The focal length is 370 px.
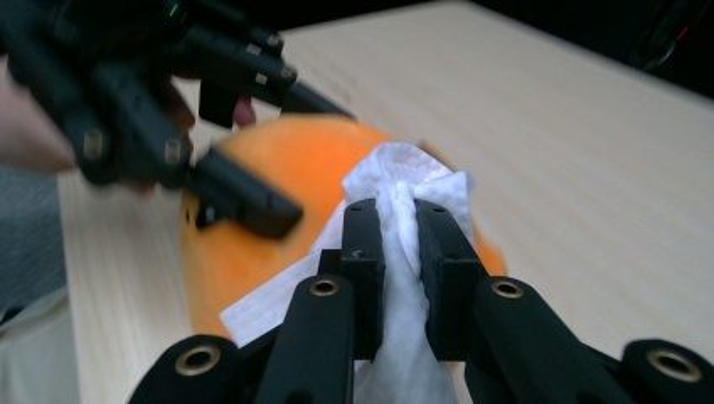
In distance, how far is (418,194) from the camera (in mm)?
114

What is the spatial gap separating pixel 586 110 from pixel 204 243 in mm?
407

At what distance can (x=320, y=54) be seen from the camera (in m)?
0.462

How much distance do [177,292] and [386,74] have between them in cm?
32.2

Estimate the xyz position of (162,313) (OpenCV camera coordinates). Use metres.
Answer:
(-0.111, 0.064, 0.208)

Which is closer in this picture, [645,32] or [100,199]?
[100,199]

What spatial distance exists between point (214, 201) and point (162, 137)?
0.120ft

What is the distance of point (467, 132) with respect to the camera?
0.345 m

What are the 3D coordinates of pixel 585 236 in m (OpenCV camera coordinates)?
(0.161, 0.024, 0.256)

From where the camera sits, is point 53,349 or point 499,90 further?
point 499,90

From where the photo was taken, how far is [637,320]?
21.1cm

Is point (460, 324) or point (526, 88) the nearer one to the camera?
point (460, 324)

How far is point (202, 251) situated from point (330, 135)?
60 mm

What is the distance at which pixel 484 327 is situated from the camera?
0.063 m

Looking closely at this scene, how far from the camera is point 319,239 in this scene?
10.4 centimetres

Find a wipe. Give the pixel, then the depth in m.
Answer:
[404, 191], 0.108 m

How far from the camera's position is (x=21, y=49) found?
0.126 meters

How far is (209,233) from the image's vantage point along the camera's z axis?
0.382 feet
